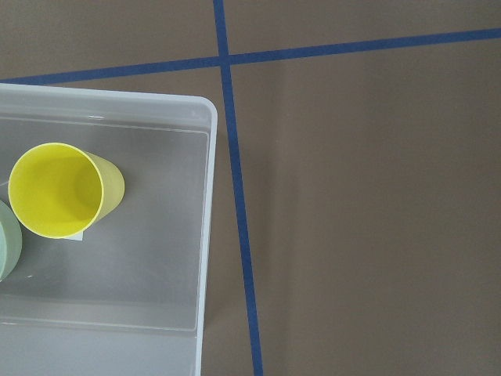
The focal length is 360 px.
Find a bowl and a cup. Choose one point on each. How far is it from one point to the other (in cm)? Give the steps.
Bowl: pixel (7, 243), depth ≈ 34.1 cm
Cup: pixel (59, 191), depth ≈ 34.5 cm
Gap across the image ≈ 6.8 cm
Depth gap = 34.5 − 34.1 = 0.4 cm
Distance = √(gap across the image² + depth gap²) = √(6.8² + 0.4²) = 6.8 cm
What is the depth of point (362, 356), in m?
0.39
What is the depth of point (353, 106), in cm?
37.1
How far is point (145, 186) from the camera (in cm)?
37.2
